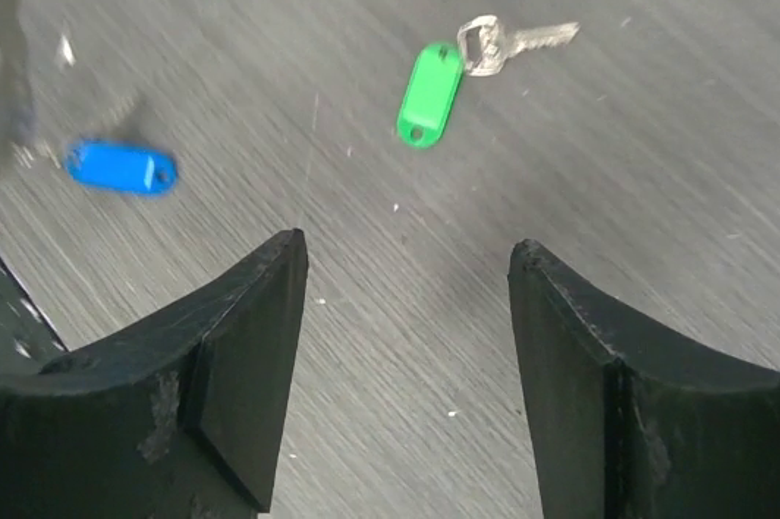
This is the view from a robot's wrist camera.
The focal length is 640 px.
The estimated width of the blue key at x=120, y=167 is 2.3 cm.
The green key at x=431, y=90 has a width of 2.2 cm.
The estimate for the length of the blue key at x=120, y=167 is 5.7 cm.
A straight line from the blue key at x=120, y=167 to the green key at x=431, y=90 would be 15.3 cm long.
Taking its longest dimension, the green key at x=431, y=90 measures about 5.0 cm.
